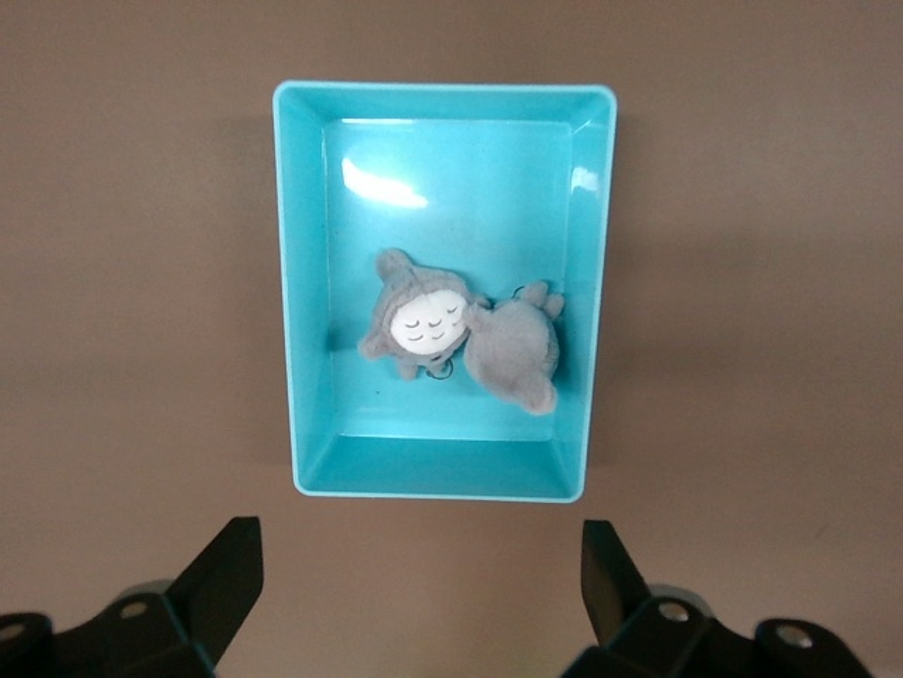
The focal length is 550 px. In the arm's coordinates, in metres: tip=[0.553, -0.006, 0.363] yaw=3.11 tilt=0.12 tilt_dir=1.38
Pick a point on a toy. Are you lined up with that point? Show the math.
Toy: pixel (457, 339)
Where the gripper would land: (450, 343)
Gap right in the picture ≈ 0.006 m
Gap up in the picture ≈ 0.002 m
Picture right, in the arm's axes = (cos(yaw), sin(yaw)) = (cos(3.11), sin(3.11)) = (-1.000, 0.032)
Picture up, in the arm's axes = (-sin(yaw), cos(yaw)) = (-0.032, -1.000)
Move = gap right × picture right + gap up × picture up = 0.006 × (-1.000, 0.032) + 0.002 × (-0.032, -1.000) = (-0.006, -0.002) m
New position = tip + move = (0.553, -0.006) + (-0.006, -0.002) = (0.547, -0.008) m
Length of the move = √((-0.006)² + (-0.002)²) = 0.006 m
Lined up (within 0.02 m)? 0.006 < 0.02, so yes
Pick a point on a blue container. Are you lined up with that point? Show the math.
Blue container: pixel (291, 284)
Where the gripper would land: (450, 343)
Gap right in the picture ≈ -0.123 m
Gap up in the picture ≈ 0.055 m
Picture right, in the arm's axes = (cos(yaw), sin(yaw)) = (cos(3.11), sin(3.11)) = (-1.000, 0.032)
Picture up, in the arm's axes = (-sin(yaw), cos(yaw)) = (-0.032, -1.000)
Move = gap right × picture right + gap up × picture up = -0.123 × (-1.000, 0.032) + 0.055 × (-0.032, -1.000) = (0.121, -0.059) m
New position = tip + move = (0.553, -0.006) + (0.121, -0.059) = (0.674, -0.065) m
Length of the move = √(0.121² + (-0.059)²) = 0.135 m
Lined up (within 0.02 m)? 0.135 ≥ 0.02, so no
